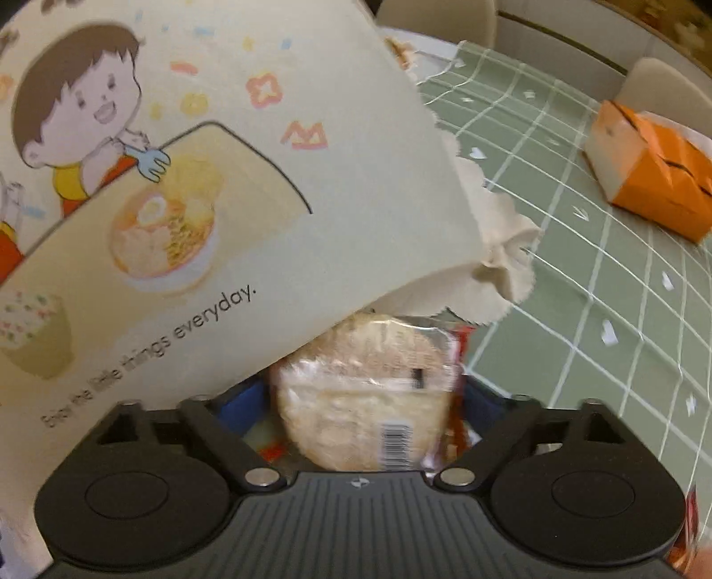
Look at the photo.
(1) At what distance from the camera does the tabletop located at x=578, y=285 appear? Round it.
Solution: About 18 cm
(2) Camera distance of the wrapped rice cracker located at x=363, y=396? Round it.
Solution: About 12 cm
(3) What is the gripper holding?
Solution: It seems to have a round, tan item in a clear wrapper between its jaws.
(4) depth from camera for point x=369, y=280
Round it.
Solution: About 14 cm
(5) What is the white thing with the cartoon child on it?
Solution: It is a printed cloth or sheet with drawings of a child and food.
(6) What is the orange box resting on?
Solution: The orange box is on the table with the green checked covering.
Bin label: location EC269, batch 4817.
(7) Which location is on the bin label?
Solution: The location on the label is EC269.
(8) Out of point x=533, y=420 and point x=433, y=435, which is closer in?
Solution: Point x=533, y=420
